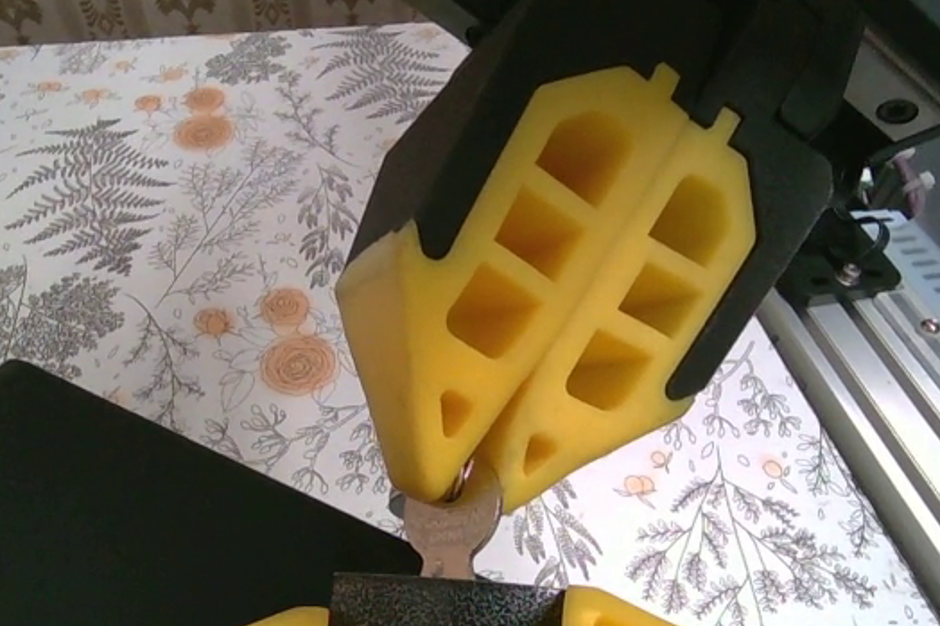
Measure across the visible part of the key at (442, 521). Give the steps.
True span ≈ 1.4 cm
Endpoints: (402, 521), (497, 521)
Span in the image = 497 - 402 = 95 px
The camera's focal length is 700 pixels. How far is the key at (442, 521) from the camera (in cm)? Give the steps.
Distance from the camera = focal length * true span / span in the image = 700 * 1.4 / 95 = 10.3 cm
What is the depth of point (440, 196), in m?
0.09
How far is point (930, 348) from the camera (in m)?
0.38
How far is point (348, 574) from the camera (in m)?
0.09
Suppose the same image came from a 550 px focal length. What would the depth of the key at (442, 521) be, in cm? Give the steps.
Distance from the camera = focal length * true span / span in the image = 550 * 1.4 / 95 = 8.1 cm
